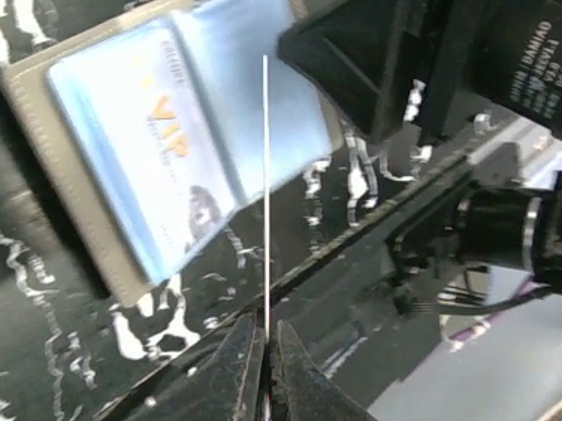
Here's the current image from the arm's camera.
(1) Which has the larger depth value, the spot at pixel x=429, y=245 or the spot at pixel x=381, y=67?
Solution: The spot at pixel x=429, y=245.
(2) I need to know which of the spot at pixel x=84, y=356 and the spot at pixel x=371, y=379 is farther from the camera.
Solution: The spot at pixel x=371, y=379.
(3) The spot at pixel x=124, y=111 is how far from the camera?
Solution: 23.3cm.
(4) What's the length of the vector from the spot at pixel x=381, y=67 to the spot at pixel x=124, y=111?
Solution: 10.5cm.
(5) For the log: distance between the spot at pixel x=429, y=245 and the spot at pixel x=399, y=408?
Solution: 12.5cm.
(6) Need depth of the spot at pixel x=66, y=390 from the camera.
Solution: 23.9cm.
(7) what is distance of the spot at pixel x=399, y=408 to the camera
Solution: 43.3cm.
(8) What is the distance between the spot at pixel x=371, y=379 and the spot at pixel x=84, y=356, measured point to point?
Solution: 22.1cm.
